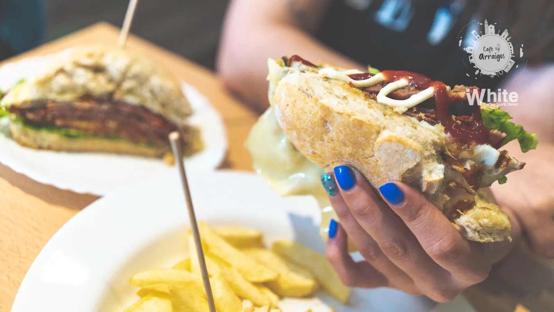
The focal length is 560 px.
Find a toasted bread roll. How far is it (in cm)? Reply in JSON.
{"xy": [381, 144], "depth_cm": 28.2}
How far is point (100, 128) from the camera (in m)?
0.51
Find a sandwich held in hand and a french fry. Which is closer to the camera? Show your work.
Sandwich held in hand: pixel (386, 137), depth ≈ 27.9 cm
French fry: pixel (236, 257), depth ≈ 37.0 cm
Comparison: 27.9 < 37.0
Closer to the camera: sandwich held in hand
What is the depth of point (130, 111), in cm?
51.5
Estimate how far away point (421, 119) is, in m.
0.29
